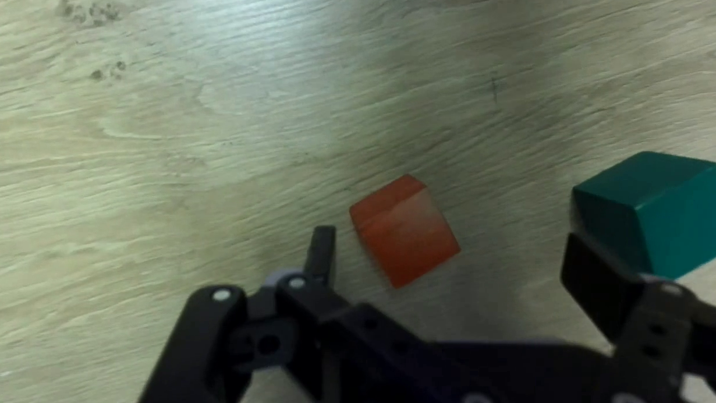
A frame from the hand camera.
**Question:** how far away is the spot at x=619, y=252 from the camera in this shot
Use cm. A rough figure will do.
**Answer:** About 24 cm from the camera.

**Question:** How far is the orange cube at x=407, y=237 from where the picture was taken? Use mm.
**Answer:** Somewhere near 203 mm.

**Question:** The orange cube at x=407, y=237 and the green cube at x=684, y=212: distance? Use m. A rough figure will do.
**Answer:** It comes to 0.14 m.

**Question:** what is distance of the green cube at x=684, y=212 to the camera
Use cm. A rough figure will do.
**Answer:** Roughly 21 cm from the viewpoint.

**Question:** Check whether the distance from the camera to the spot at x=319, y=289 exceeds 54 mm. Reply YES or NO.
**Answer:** YES.

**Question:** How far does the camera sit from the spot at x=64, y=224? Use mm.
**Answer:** It's 217 mm away.

